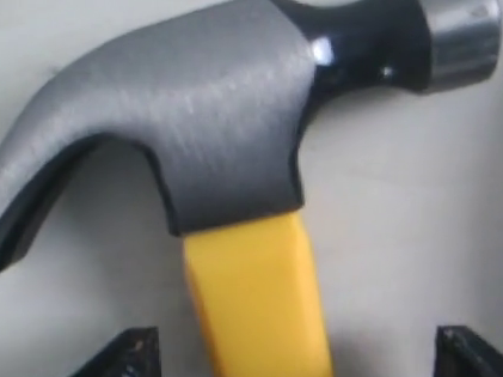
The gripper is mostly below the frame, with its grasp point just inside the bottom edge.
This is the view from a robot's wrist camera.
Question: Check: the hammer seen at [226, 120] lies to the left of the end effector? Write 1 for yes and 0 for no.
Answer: 1

